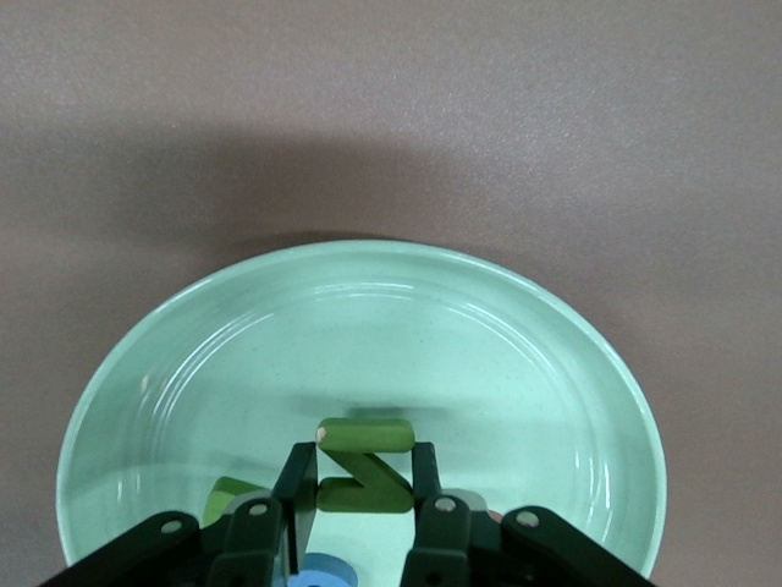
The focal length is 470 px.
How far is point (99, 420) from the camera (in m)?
0.144
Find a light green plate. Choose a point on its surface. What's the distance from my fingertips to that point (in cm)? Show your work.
Where the fingertips would meet: pixel (362, 467), depth ≈ 16.4 cm
Light green plate: pixel (297, 336), depth ≈ 15.9 cm
Ahead = object depth - fingertip depth = 15.9 - 16.4 = -0.5 cm
Right of the fingertips ≈ -2.1 cm
Down from the fingertips ≈ -4.6 cm
Distance = √(ahead² + right² + down²) = √((-0.5)² + (-2.1)² + (-4.6)²) = 5.1 cm
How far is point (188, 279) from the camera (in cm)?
15.6
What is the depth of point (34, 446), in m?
0.171
